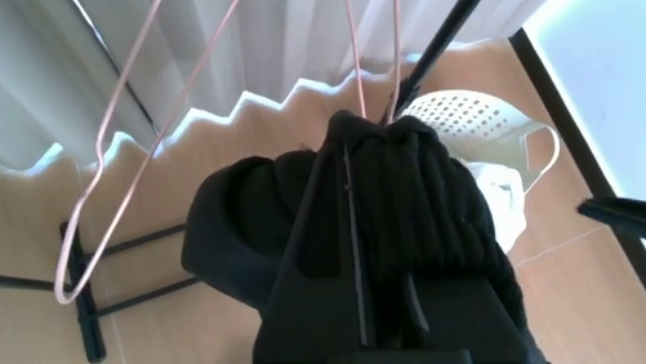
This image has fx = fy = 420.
Please report the distance between the lens and pixel <640, 257>. [m] Just the number.

1.45

Determine whether pixel <76, 10> or pixel <120, 244> is closer to the camera.

pixel <76, 10>

Pixel <165, 160> and pixel <43, 61>: distance? [m] Just the number.

0.53

I'd like to know the distance between pixel <640, 257> and pixel <76, 10>. [m] Just the number.

1.80

Estimate the distance that separates pixel <120, 244> and pixel <577, 356>. [m] Just the number.

1.49

